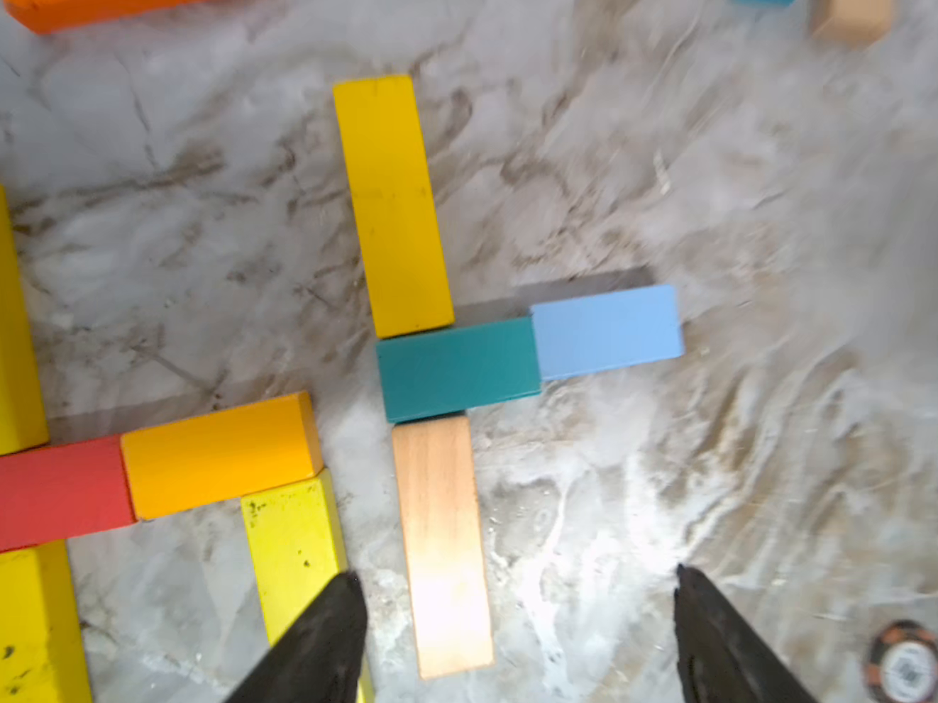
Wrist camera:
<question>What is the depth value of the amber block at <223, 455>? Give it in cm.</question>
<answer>Approximately 17 centimeters</answer>
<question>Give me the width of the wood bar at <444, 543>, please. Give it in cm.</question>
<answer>Approximately 3 centimeters</answer>
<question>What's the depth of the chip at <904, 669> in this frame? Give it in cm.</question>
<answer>Approximately 22 centimeters</answer>
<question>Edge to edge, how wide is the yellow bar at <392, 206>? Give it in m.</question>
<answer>Approximately 0.03 meters</answer>
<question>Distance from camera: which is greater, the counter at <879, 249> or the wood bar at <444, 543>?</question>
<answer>The counter</answer>
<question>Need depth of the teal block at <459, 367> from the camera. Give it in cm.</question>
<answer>Approximately 18 centimeters</answer>
